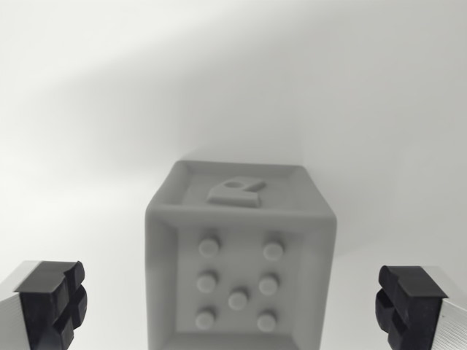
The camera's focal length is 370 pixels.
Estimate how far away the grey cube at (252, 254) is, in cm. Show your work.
Physical span ≈ 5.6 cm
Edge pixels: (145, 254), (333, 254)
Span in pixels = 333 - 145 = 188 px
Distance from the camera = focal length × physical span / span in pixels = 370 × 5.6 / 188 = 11.0 cm
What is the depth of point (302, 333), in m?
0.120
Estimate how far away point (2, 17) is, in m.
0.139
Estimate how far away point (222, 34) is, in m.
0.140
